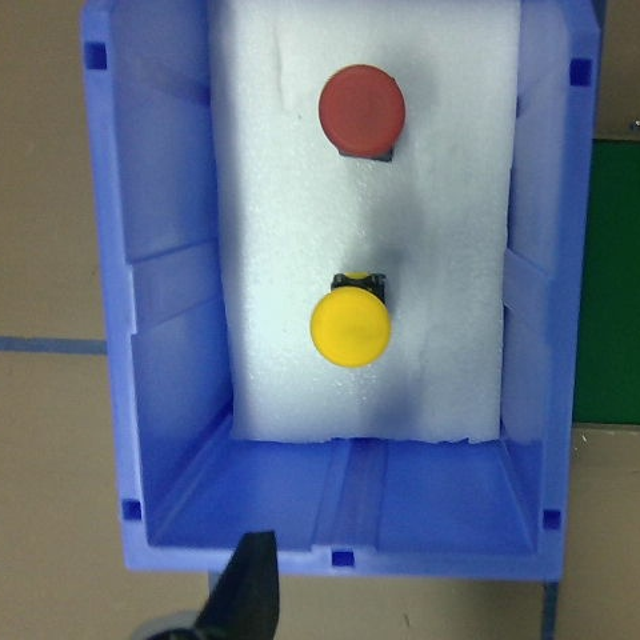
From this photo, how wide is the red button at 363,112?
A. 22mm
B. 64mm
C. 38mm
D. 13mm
C. 38mm
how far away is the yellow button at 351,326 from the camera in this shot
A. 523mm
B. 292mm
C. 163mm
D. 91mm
B. 292mm
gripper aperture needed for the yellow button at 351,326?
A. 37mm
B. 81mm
A. 37mm
